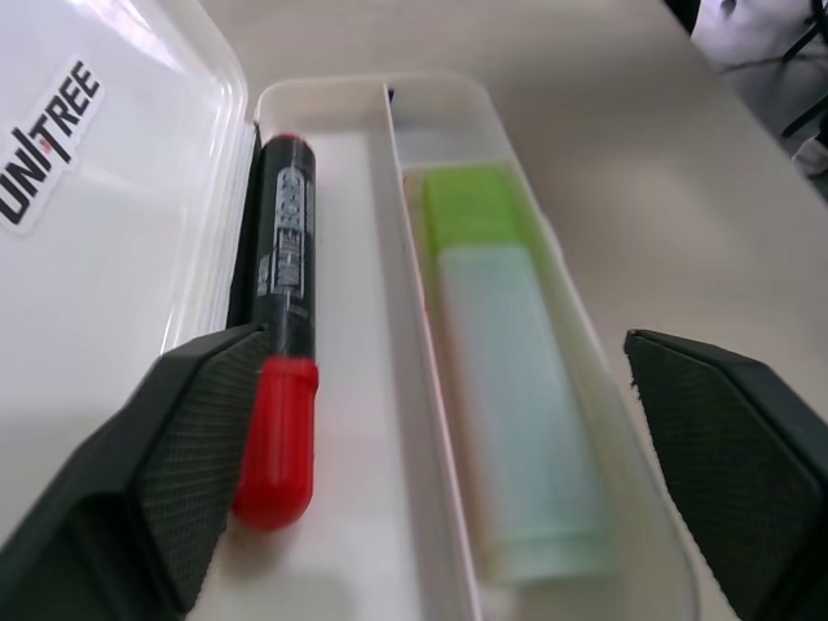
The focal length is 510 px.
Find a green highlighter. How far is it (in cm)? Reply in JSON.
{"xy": [538, 511], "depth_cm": 10.3}
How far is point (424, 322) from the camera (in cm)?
13.8
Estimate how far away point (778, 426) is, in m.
0.063
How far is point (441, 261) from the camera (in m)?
0.144
